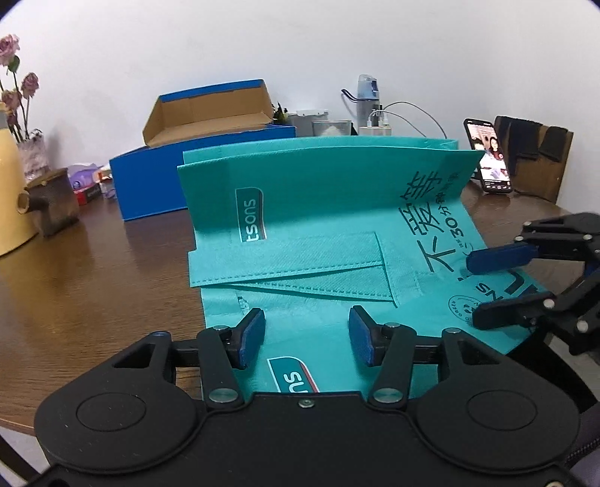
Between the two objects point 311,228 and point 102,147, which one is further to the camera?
point 102,147

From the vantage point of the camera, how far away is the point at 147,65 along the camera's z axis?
1.943 ft

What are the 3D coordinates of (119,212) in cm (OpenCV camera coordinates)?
(-34.6, -6.6, 43.1)

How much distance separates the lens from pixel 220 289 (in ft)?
0.535

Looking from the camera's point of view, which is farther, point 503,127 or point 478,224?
point 503,127

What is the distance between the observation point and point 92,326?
172mm

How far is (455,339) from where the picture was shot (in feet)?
0.275

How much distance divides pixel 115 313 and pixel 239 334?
0.513 ft

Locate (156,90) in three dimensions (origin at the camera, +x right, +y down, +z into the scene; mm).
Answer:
(-440, -463, 638)

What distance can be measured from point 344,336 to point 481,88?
47.53 inches

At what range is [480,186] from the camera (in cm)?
46.5

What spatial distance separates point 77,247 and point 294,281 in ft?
1.183

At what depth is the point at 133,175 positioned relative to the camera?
34.9cm

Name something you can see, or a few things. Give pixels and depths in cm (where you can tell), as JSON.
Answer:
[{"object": "teal non-woven shopping bag", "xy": [319, 224], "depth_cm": 19.6}, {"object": "open blue cardboard box", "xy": [156, 174], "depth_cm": 36.1}, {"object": "brown table", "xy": [93, 262], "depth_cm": 26.8}, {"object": "yellow thermos", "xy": [7, 195]}, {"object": "lit phone", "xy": [487, 157]}, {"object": "brown teapot", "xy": [52, 202]}]

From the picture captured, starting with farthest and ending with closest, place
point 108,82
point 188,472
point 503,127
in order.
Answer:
1. point 503,127
2. point 108,82
3. point 188,472

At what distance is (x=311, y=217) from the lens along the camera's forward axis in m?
0.195

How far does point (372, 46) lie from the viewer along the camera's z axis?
713 millimetres

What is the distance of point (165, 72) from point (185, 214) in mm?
569
